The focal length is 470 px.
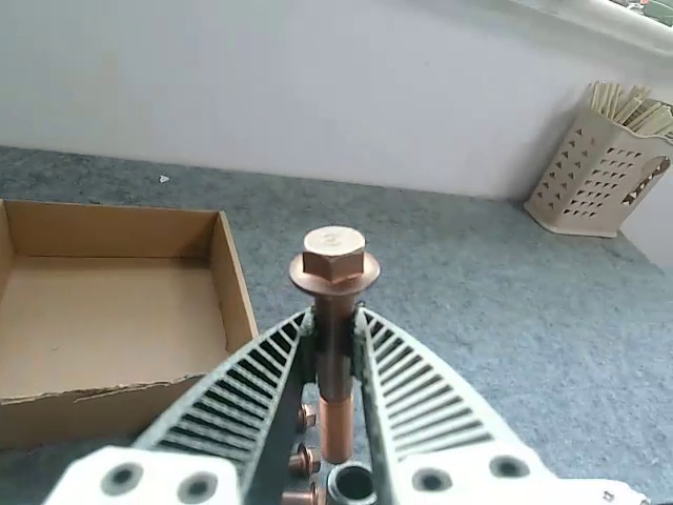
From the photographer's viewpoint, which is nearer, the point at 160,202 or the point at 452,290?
the point at 160,202

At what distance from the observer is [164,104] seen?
44.9 cm

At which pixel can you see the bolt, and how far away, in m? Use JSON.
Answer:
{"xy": [334, 348], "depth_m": 0.127}

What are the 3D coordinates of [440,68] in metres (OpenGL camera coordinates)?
(0.111, 0.196, -0.511)

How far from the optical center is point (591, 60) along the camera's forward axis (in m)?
0.561

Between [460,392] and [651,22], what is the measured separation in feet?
1.930

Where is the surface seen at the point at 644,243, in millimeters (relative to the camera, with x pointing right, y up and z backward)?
(523, 14, -811)

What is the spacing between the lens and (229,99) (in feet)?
1.527

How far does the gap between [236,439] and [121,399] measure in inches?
7.15

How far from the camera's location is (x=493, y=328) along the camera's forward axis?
44.6 cm

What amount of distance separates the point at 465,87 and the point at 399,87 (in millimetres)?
82

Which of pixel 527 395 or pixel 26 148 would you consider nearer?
pixel 527 395

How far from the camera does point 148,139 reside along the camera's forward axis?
0.467 metres

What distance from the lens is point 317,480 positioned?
281 mm

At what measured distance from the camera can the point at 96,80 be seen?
417 mm

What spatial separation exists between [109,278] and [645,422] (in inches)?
17.92

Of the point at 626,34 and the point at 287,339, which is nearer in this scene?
the point at 287,339

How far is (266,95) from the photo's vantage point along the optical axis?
47.3cm
